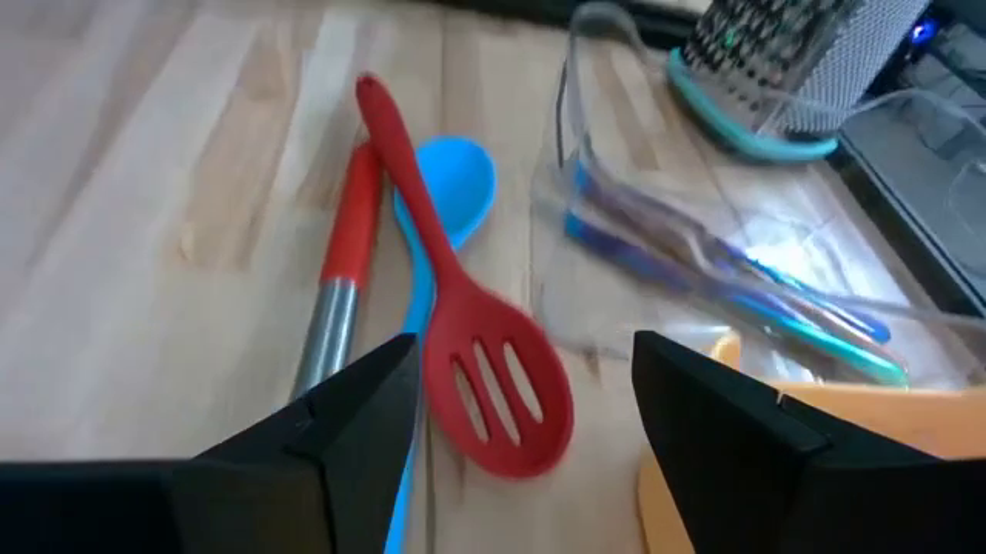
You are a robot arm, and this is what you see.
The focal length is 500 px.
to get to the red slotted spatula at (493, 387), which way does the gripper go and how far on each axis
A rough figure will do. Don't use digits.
Left: ten millimetres / down: sixty-seven millimetres / forward: ninety-four millimetres.

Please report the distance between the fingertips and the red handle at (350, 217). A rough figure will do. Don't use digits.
One hundred seventy-seven millimetres.

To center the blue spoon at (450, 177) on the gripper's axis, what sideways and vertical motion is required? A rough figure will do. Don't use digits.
Left: thirty-five millimetres / up: seven millimetres.

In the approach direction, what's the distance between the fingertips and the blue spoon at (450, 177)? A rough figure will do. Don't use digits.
One hundred ninety-seven millimetres.

